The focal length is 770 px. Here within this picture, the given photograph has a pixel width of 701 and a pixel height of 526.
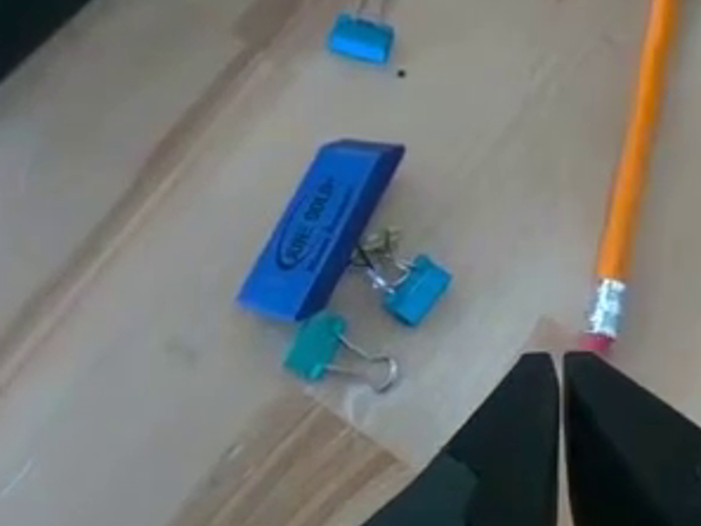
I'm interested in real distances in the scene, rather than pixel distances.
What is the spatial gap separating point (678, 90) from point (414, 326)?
101 mm

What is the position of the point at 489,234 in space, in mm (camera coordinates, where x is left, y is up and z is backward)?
(-36, 7, -193)

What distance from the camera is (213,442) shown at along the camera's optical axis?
18.3 centimetres

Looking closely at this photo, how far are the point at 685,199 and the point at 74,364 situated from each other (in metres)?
0.157

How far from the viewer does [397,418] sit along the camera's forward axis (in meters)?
0.182

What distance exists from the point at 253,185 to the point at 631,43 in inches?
4.41

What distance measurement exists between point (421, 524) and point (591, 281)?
0.464 feet

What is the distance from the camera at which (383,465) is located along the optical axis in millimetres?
180

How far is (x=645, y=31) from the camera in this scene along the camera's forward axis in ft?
0.681

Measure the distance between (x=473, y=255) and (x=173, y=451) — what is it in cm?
8.4

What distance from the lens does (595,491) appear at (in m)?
0.081

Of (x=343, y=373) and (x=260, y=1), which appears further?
(x=260, y=1)

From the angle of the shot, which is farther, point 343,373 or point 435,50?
point 435,50

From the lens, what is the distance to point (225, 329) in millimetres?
190

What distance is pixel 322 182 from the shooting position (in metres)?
0.188

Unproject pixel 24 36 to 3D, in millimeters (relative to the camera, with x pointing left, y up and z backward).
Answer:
(81, 57, -209)

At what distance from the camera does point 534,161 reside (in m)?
0.198

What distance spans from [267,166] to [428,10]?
63mm

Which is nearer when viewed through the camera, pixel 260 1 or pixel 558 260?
pixel 558 260

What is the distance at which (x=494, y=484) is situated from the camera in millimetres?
66

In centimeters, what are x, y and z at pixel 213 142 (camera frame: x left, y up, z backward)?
(3.3, 3.1, -20.2)
